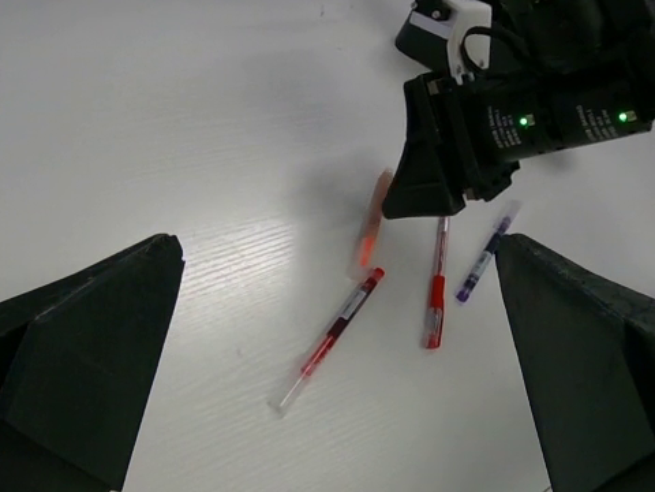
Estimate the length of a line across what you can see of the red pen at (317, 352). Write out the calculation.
True size ≈ 13.8 cm
Endpoints: (276, 408), (380, 268)
Size in the image = √((380 - 276)² + (408 - 268)²) = 174 px
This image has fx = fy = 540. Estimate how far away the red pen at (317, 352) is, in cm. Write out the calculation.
Depth = focal length · true size / size in the image = 540 · 13.8 / 174 = 42.8 cm
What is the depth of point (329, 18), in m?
0.59
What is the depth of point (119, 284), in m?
0.11
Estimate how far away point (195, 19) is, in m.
0.52
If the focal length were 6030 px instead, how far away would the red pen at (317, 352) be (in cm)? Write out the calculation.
Depth = focal length · true size / size in the image = 6030 · 13.8 / 174 = 478.2 cm
